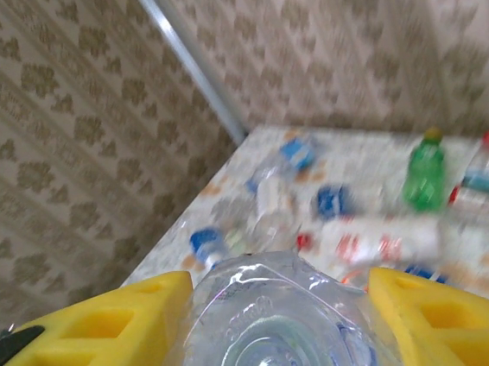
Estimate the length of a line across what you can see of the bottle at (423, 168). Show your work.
True size: about 5.6 cm
Endpoints: (408, 168), (444, 170)
Apparent size = sqrt((444 - 408)^2 + (170 - 168)^2) = 36 px
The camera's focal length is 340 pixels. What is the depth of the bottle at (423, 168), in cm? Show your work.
Depth = focal length * true size / apparent size = 340 * 5.6 / 36 = 52.9 cm
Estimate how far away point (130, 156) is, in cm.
82.4
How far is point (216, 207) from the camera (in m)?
0.819
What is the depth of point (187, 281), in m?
0.088
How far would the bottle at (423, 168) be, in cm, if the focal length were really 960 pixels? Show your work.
Depth = focal length * true size / apparent size = 960 * 5.6 / 36 = 149.3 cm
